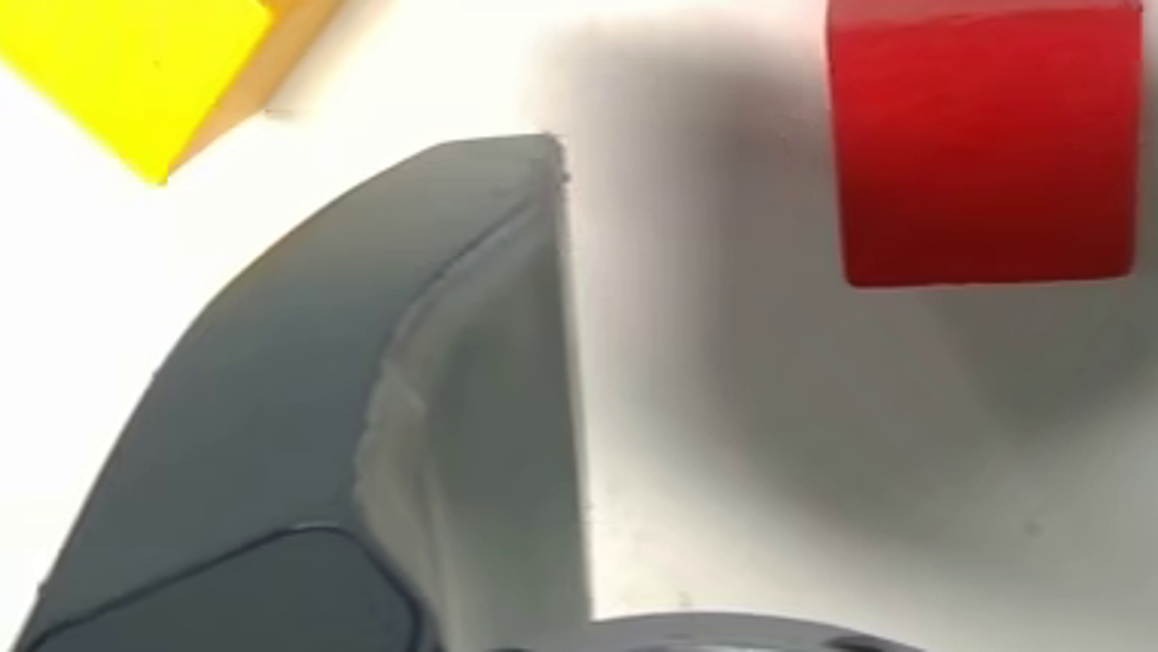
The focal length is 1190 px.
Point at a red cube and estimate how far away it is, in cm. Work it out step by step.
Position in the image: (979, 59)
Edges: (834, 116), (1138, 107)
Span in the image = √((1138 − 834)² + (116 − 107)²) = 304 px
Physical span ≈ 3.9 cm
Depth = focal length × physical span / span in the image = 1190 × 3.9 / 304 = 15.3 cm
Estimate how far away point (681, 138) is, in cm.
21.4
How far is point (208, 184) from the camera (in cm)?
24.3
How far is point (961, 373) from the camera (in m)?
0.222
